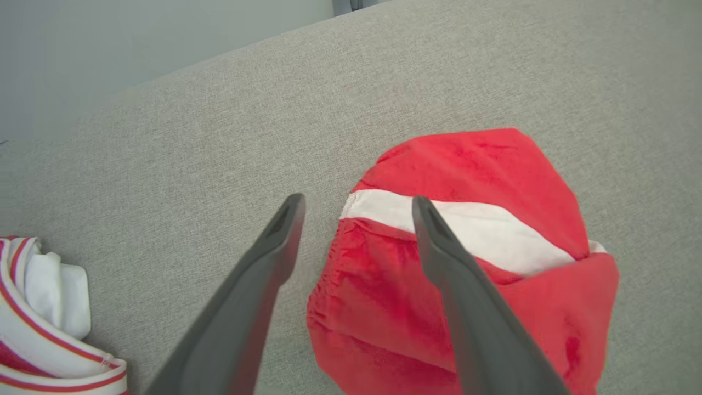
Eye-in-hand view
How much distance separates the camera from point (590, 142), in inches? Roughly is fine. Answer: 9 inches, roughly.
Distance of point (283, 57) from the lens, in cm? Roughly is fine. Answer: 28 centimeters from the camera.
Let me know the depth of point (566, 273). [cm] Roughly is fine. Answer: 15 centimeters.
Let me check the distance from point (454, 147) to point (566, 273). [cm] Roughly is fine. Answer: I get 10 centimeters.
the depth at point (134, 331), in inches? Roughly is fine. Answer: It's roughly 8 inches from the lens.
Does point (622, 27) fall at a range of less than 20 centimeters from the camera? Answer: no
